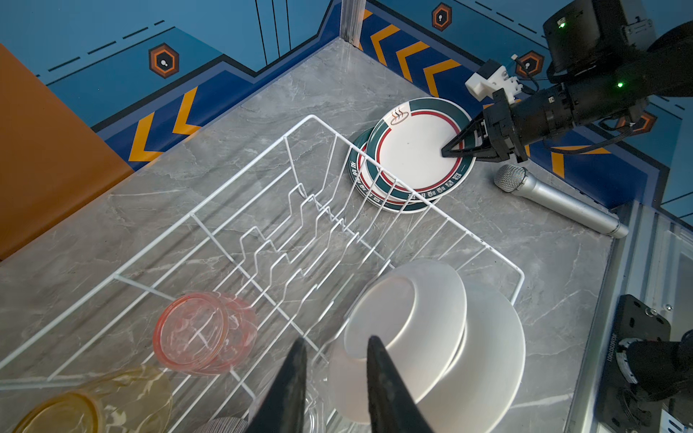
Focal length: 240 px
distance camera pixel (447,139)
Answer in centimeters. Looking through the camera, pixel (447,139) is about 41.2 cm away.
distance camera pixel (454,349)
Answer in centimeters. Looking through the camera, pixel (454,349) is about 19.1 cm away.
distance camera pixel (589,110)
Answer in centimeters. Looking through the camera, pixel (589,110) is about 28.1 cm away.
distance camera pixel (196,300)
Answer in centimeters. Looking through the camera, pixel (196,300) is about 23.5 cm away.
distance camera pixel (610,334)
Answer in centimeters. Looking through the camera, pixel (610,334) is about 36.9 cm away.
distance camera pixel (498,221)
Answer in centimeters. Looking through the camera, pixel (498,221) is about 43.7 cm away.
